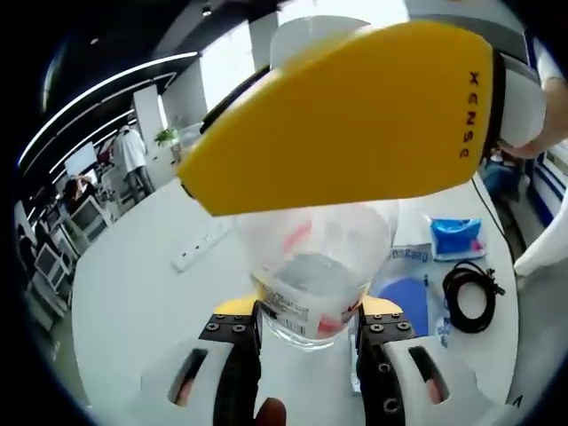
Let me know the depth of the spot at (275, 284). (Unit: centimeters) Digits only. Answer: 7.3
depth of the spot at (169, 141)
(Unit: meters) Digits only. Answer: 2.389
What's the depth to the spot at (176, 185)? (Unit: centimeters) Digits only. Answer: 65.5
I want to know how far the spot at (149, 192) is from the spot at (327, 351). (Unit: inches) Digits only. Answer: 110.9
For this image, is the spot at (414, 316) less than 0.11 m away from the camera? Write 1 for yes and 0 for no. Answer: 0
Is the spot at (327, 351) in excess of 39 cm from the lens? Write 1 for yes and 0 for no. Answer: 0
